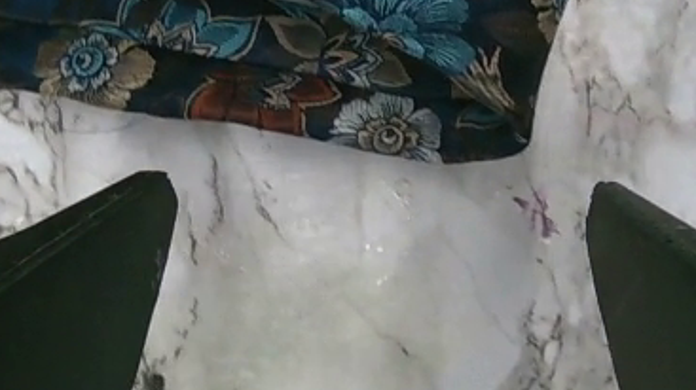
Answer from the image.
[INFO] the floral necktie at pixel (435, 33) horizontal offset from tool tip (inches): right 0.5
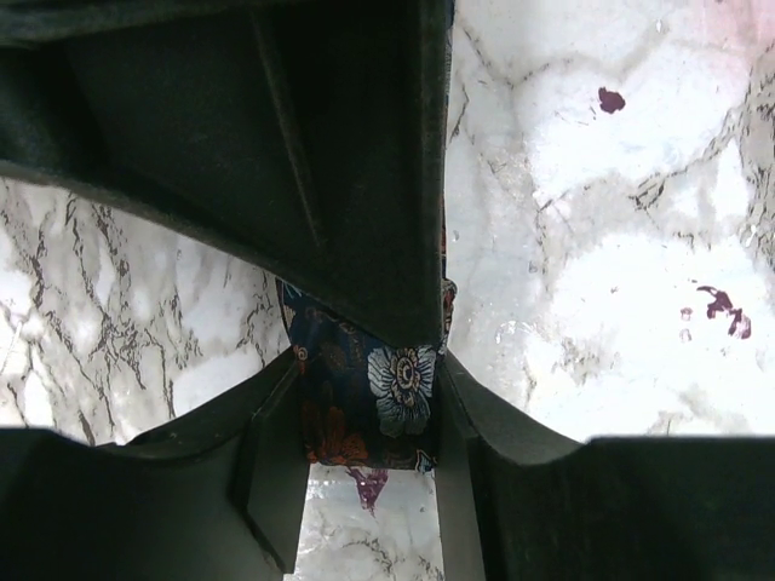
[INFO] the white flower at pixel (400, 372) horizontal offset from tool tip (inches): right 0.3
